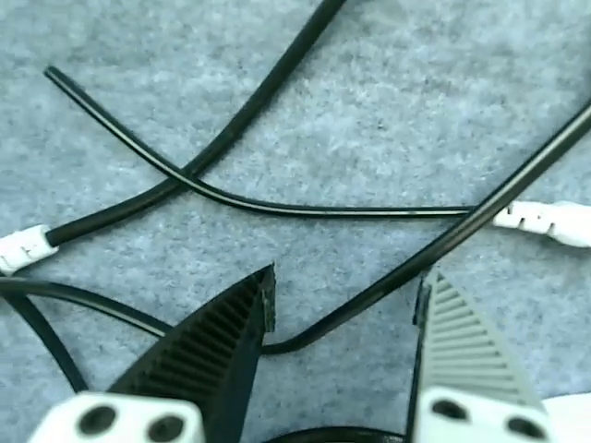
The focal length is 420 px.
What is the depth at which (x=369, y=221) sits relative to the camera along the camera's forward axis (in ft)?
0.407

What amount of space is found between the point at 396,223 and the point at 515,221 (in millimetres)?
31

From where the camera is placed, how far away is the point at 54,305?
139 millimetres

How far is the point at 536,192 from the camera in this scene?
0.389 feet

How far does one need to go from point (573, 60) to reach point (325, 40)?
63 mm

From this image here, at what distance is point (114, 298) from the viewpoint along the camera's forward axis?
13.7cm

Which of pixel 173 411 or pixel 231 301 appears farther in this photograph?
pixel 231 301

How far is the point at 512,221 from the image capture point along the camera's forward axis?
11.0cm

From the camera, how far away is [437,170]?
0.117 metres

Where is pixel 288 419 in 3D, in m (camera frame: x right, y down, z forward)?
(-0.002, 0.072, 0.152)

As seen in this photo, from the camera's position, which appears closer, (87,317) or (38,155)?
(38,155)

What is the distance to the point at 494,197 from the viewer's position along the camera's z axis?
0.359 ft

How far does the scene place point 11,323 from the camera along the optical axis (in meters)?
0.143

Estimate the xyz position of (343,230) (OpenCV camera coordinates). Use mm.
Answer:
(15, 2, 125)

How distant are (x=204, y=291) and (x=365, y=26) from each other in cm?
9.1

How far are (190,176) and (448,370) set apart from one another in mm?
79

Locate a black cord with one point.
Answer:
(481,216)
